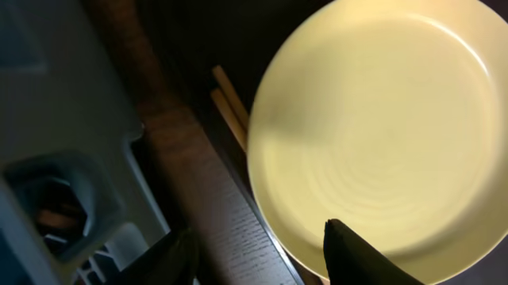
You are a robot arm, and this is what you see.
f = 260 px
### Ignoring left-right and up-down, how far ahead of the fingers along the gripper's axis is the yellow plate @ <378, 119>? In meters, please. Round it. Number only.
0.09

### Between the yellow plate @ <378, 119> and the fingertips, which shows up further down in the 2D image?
the fingertips

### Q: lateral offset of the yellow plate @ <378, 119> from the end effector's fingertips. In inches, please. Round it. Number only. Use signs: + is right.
3

